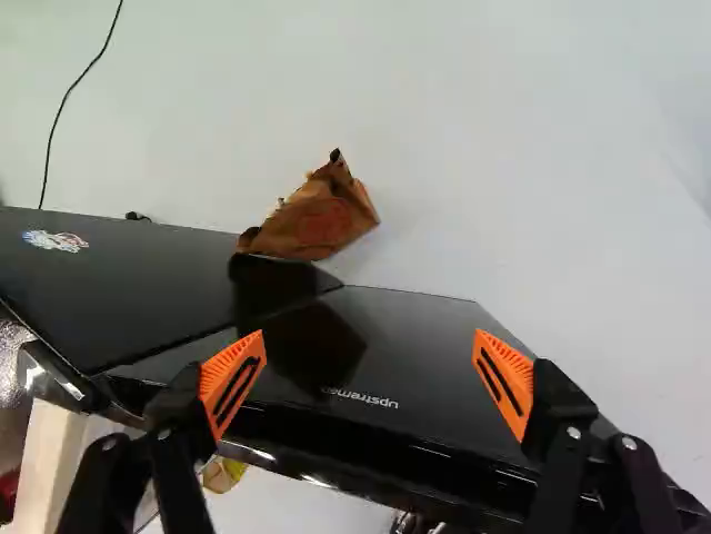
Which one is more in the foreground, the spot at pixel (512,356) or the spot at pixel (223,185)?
spot at pixel (512,356)
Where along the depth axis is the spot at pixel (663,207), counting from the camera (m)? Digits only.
0.790
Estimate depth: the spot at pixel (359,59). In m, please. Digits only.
0.958
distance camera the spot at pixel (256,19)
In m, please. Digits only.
1.034
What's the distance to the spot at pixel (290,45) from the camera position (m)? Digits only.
1.010
